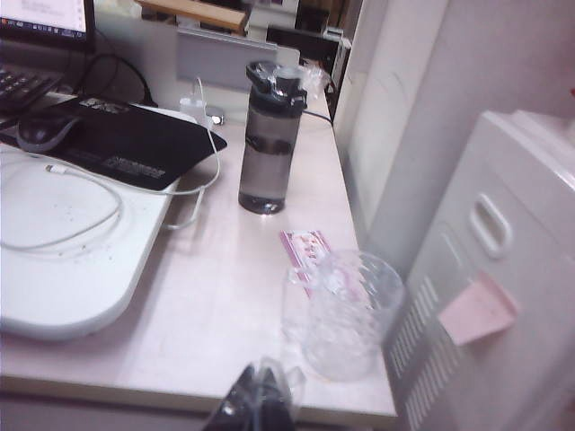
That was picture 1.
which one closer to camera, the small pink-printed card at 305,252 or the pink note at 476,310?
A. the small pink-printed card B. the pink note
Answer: B. the pink note
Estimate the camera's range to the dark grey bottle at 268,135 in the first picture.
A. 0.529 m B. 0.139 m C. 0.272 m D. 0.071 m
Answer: A. 0.529 m
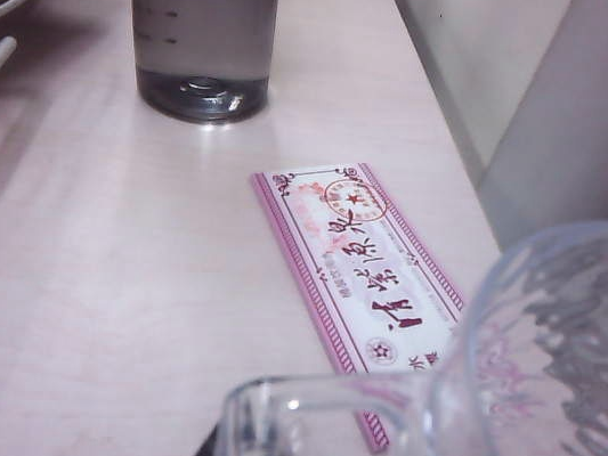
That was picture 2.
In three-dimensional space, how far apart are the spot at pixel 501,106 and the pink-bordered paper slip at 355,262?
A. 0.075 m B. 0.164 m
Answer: B. 0.164 m
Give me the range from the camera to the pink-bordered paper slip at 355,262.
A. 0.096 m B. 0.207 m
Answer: B. 0.207 m
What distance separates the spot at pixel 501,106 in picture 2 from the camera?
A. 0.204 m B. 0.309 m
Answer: B. 0.309 m
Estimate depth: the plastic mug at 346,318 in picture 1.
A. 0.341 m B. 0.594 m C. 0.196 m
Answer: A. 0.341 m
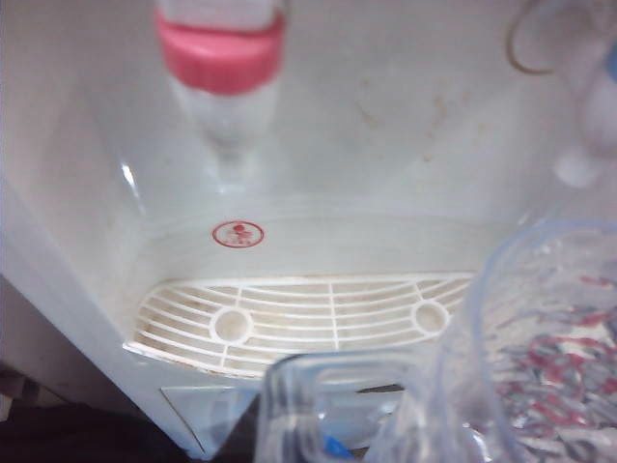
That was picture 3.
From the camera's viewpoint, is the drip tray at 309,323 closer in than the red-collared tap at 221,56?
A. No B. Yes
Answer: A. No
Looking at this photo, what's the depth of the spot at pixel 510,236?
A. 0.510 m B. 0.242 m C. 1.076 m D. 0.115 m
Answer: B. 0.242 m
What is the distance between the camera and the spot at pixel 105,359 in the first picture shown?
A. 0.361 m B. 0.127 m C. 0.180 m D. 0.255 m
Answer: A. 0.361 m
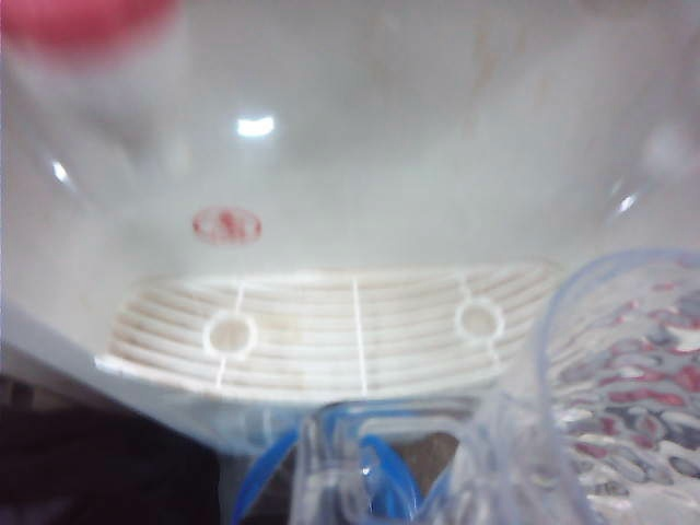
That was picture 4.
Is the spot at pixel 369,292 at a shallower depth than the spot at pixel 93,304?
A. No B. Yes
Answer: A. No
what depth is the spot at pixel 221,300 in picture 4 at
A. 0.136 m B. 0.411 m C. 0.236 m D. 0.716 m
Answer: C. 0.236 m
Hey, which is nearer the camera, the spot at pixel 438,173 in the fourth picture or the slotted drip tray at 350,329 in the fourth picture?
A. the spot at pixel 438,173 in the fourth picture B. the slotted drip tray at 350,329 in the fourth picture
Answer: A. the spot at pixel 438,173 in the fourth picture
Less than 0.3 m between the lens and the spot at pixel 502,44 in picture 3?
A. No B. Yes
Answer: B. Yes
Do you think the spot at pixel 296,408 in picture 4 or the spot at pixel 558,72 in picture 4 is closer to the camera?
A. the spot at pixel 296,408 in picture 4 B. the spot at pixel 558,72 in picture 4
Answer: B. the spot at pixel 558,72 in picture 4
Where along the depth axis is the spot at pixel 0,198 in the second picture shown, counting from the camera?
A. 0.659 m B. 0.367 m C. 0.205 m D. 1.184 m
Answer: C. 0.205 m
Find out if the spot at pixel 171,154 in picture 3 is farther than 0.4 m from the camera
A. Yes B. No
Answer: B. No
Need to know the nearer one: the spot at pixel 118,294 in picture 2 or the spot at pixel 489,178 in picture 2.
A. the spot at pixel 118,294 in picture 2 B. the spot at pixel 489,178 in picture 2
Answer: A. the spot at pixel 118,294 in picture 2
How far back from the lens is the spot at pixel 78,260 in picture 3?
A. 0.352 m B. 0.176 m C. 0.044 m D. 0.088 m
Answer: B. 0.176 m
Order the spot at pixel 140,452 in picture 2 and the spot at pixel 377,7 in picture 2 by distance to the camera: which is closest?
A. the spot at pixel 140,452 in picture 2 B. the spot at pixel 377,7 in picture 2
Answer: A. the spot at pixel 140,452 in picture 2
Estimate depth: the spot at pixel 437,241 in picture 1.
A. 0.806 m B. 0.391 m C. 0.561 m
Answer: C. 0.561 m
